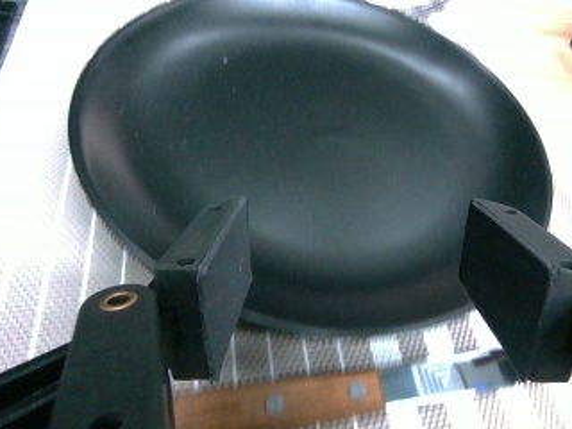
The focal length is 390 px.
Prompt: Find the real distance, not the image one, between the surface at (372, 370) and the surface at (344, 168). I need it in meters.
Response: 0.094 meters.

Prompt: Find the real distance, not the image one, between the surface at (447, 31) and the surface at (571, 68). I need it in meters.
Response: 0.100 meters.

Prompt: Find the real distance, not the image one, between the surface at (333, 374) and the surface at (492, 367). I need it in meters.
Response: 0.065 meters.

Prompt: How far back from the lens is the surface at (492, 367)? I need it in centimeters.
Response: 14.2 centimeters.

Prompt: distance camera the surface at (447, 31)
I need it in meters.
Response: 0.283 meters.

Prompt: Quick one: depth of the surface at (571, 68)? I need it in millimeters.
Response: 277 millimeters.

